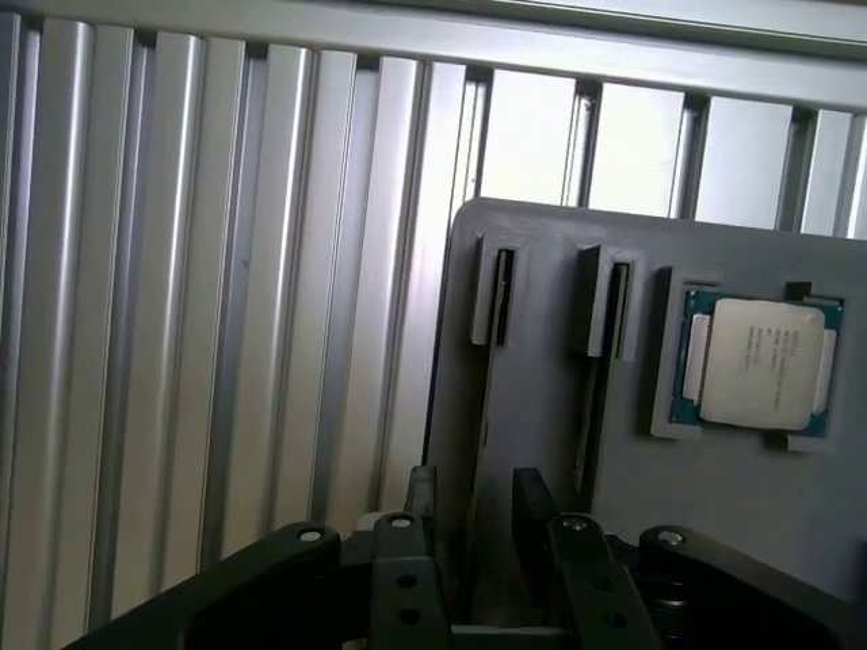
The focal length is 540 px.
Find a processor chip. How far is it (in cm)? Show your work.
Position in the image: (766, 344)
Edge pixels: (753, 426), (771, 302)
Size in pixels = √((771 − 753)² + (426 − 302)²) = 125 px
Real size ≈ 4.2 cm
Distance from the camera = focal length × real size / size in pixels = 540 × 4.2 / 125 = 18.1 cm
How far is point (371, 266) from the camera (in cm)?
19.4
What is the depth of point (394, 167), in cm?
19.3
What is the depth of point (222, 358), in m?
0.197
